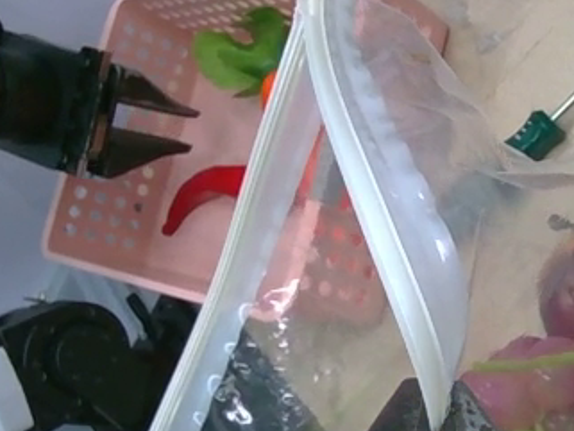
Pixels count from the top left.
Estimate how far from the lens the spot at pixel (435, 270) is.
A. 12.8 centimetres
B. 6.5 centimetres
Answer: A
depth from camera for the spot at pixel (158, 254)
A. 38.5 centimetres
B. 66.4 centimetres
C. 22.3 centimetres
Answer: B
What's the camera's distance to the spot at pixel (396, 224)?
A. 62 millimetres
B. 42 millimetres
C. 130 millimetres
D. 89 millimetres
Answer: C
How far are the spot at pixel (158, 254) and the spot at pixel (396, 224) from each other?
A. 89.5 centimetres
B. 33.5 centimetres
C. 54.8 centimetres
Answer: C
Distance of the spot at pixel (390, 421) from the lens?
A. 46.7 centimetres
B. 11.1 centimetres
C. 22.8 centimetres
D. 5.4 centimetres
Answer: B
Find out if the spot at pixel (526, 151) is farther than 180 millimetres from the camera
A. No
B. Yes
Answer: B
